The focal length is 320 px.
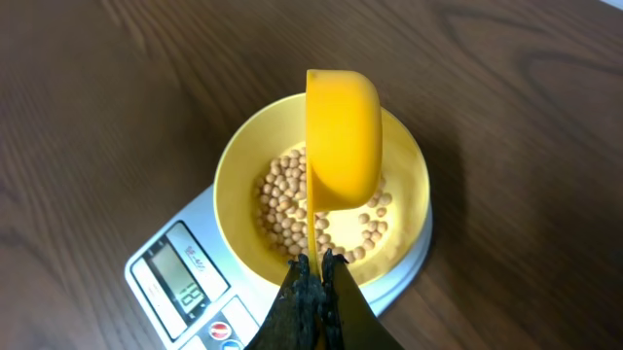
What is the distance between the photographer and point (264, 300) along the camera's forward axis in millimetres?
211

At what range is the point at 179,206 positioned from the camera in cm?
27.1

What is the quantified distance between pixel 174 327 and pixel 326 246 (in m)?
0.123

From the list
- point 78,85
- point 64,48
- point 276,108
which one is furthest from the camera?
point 64,48

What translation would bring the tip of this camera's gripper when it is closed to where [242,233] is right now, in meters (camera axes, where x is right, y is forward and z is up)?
(-0.038, 0.089, -0.001)

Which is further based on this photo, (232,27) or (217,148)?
(232,27)

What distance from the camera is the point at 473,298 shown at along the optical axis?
0.714ft

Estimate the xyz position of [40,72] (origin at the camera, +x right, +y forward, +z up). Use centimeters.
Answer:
(-30.4, 35.5, 11.5)

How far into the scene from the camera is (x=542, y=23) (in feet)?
0.986

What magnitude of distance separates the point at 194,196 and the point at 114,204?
74 mm

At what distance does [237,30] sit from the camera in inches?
13.51

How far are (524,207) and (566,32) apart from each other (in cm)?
18.5

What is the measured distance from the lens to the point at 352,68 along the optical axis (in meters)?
0.305

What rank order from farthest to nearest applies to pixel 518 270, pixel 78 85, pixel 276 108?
pixel 78 85 → pixel 518 270 → pixel 276 108

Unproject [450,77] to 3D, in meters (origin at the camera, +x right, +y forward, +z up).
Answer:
(0.130, 0.289, 0.088)

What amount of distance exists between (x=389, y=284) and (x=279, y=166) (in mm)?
105

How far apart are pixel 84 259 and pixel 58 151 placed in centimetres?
12.0

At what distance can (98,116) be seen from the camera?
320mm

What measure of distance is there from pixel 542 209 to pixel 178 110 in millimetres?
326

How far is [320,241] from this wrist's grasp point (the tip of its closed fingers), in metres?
0.106

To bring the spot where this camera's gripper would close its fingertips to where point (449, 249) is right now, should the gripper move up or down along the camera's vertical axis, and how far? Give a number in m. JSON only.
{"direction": "down", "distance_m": 0.021}

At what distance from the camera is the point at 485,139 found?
262 mm

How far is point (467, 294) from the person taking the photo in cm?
21.9

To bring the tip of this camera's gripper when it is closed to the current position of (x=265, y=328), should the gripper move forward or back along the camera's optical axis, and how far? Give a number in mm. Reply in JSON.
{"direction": "back", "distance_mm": 31}

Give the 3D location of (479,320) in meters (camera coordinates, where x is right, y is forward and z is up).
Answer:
(0.116, 0.212, -0.100)

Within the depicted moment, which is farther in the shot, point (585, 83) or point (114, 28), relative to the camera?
point (114, 28)

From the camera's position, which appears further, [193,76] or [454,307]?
[193,76]
